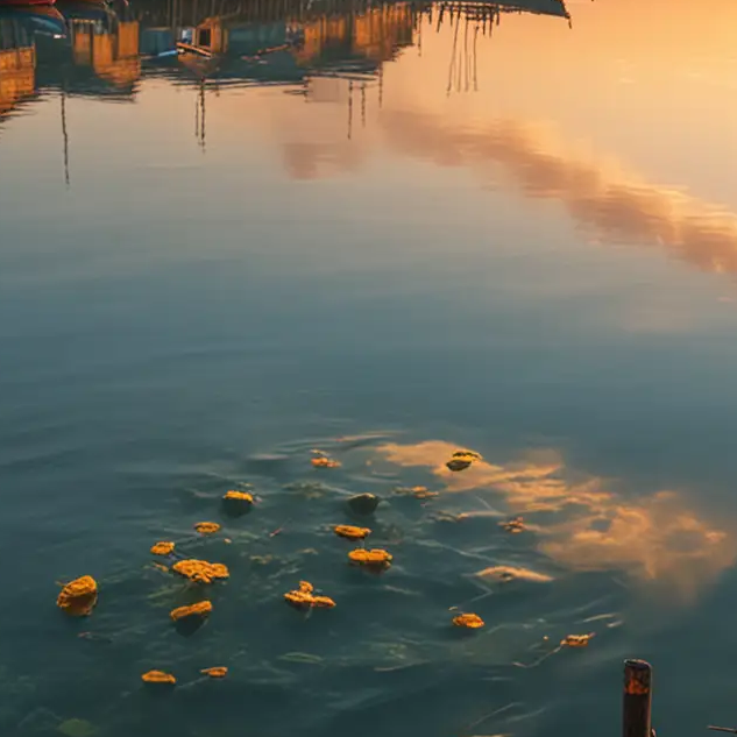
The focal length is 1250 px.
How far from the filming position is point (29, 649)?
952 centimetres

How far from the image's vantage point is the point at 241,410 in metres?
13.3

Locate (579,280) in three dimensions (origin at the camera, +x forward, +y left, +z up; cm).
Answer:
(1756, -299, 125)

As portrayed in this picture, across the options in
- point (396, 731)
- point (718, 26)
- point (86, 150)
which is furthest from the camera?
point (718, 26)

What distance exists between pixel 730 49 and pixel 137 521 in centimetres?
4238

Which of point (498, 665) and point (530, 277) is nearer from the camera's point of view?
point (498, 665)

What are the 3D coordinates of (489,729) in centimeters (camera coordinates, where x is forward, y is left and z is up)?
(850, -81, -233)

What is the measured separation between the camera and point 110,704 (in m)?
8.90

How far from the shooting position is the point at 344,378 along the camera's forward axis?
1407cm

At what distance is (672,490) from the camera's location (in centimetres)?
1153

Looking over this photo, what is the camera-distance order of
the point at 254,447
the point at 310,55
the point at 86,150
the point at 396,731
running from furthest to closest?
the point at 310,55 > the point at 86,150 > the point at 254,447 > the point at 396,731

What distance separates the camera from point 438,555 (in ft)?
34.3

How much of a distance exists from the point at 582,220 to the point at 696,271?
3251mm

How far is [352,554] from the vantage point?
1039 centimetres

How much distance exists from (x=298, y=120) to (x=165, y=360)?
55.4 ft

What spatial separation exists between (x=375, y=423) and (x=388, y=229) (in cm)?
790

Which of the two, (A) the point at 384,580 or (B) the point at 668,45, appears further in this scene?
(B) the point at 668,45

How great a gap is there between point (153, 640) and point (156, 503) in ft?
6.76

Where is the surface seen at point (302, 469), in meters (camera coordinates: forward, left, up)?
(11.96, 0.59, -0.91)

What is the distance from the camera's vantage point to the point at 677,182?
79.3 feet

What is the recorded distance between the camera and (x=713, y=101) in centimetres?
3464

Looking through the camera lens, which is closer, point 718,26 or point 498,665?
point 498,665

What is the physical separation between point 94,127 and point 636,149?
41.3 feet
